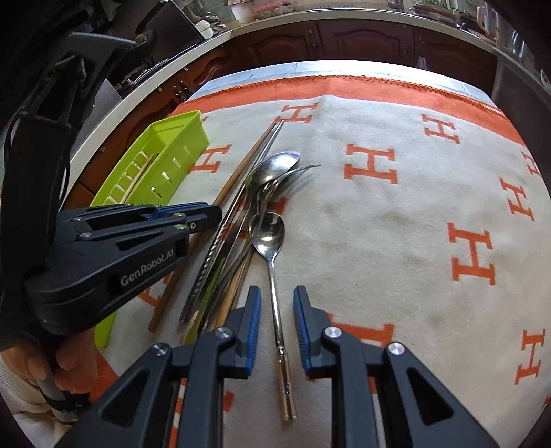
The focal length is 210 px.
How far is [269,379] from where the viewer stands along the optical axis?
0.356 feet

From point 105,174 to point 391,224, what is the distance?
54.6 centimetres

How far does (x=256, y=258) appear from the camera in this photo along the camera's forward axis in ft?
0.486

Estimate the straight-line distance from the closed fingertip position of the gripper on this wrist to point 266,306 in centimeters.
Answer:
1.1

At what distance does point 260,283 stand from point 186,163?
16.7 centimetres

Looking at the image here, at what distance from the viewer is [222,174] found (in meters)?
0.202

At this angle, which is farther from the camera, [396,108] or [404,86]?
[404,86]

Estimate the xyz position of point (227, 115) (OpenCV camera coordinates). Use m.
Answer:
(-0.071, -0.176, 0.263)

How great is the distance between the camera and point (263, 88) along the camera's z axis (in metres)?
0.282

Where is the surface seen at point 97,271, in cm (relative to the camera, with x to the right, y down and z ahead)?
(-5.8, 1.1, 4.9)

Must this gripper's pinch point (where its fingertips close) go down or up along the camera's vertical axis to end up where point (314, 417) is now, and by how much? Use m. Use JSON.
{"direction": "down", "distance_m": 0.071}

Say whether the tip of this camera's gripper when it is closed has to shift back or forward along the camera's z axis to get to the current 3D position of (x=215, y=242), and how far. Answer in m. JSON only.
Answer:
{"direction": "forward", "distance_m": 0.032}

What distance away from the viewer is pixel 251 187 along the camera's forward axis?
16.8 cm

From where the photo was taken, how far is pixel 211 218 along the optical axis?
0.159 meters

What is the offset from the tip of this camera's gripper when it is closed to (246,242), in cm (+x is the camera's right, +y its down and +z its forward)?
(-2.3, -3.3, 2.4)

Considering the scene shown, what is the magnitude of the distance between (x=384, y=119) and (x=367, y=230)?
0.143 metres

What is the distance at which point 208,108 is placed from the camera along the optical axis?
0.303 m

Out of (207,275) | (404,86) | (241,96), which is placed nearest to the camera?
(207,275)

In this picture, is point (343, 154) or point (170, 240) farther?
point (343, 154)

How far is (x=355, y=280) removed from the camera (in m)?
0.123

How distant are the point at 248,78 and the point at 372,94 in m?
0.267

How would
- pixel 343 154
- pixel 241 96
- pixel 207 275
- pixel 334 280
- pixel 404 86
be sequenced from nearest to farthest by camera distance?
pixel 334 280
pixel 207 275
pixel 343 154
pixel 404 86
pixel 241 96

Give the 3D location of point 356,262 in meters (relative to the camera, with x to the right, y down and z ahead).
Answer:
(0.052, 0.016, 0.128)

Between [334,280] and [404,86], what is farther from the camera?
[404,86]

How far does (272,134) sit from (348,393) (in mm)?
229

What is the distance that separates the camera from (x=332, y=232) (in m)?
0.142

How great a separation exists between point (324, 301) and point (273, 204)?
0.275 feet
